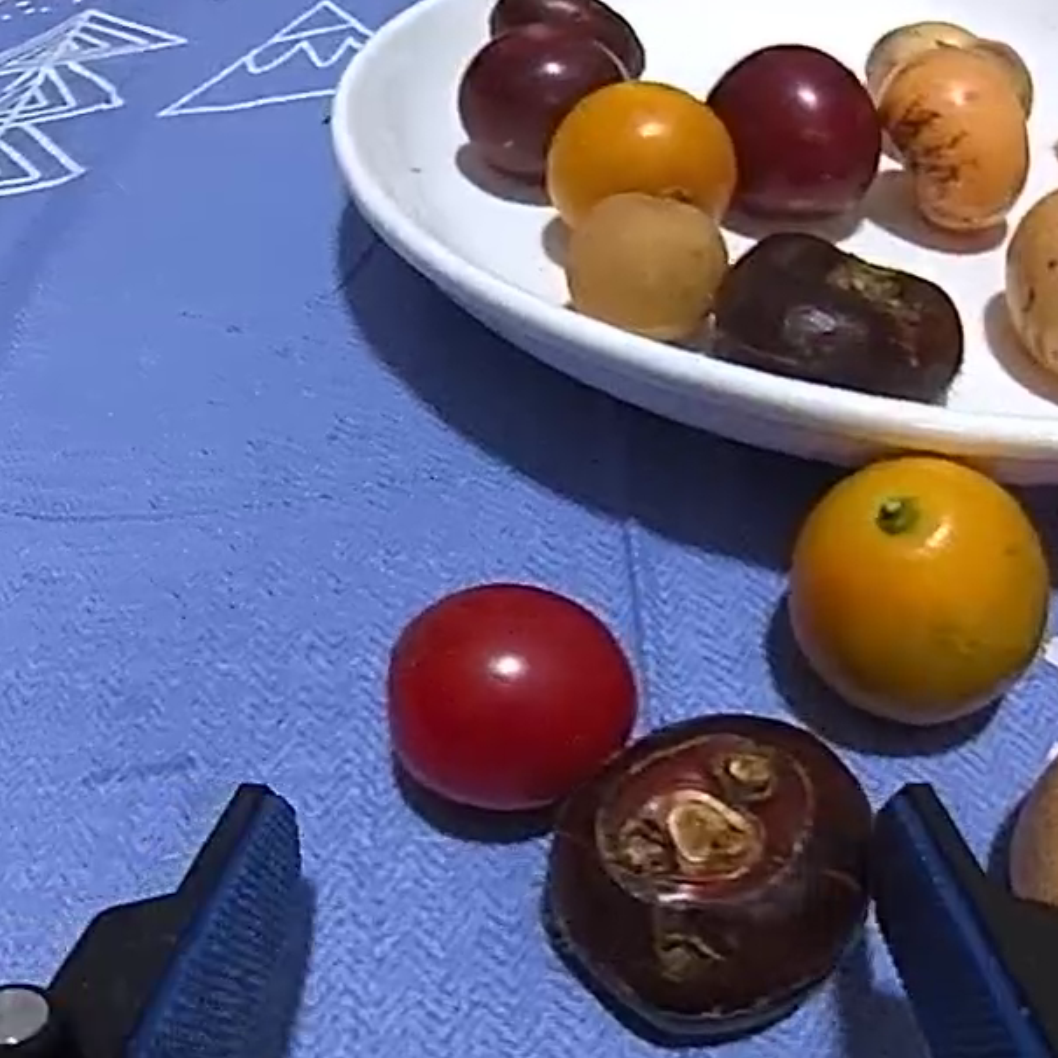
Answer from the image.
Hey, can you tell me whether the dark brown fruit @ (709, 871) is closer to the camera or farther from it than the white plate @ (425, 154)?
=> closer
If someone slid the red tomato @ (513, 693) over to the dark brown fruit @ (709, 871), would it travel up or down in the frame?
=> down
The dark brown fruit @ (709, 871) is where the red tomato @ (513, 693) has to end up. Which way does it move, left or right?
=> right
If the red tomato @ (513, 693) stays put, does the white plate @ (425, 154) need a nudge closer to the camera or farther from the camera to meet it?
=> closer
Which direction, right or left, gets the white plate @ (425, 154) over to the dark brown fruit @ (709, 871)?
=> right
